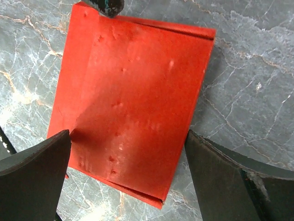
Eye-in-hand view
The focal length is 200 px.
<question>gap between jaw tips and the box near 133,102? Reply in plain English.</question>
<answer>1.0 in, roughly.</answer>
